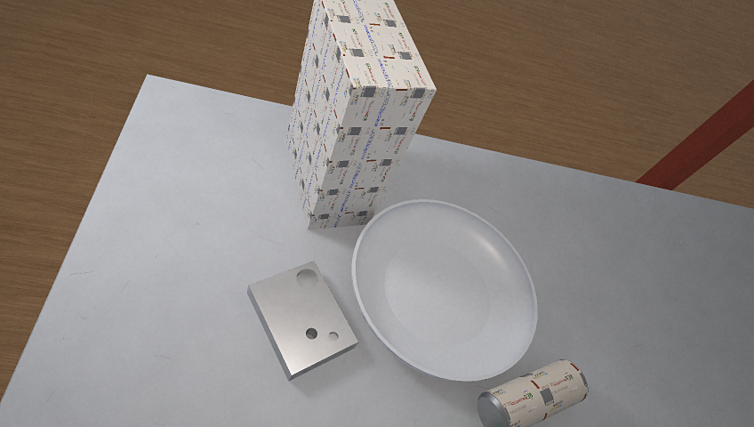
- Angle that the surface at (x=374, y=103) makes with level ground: 90°
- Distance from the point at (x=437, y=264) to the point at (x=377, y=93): 12 inches
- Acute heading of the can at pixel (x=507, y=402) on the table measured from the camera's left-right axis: 23°
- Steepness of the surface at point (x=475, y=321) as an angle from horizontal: 0°
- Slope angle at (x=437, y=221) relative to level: 27°
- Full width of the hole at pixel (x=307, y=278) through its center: 1 inch
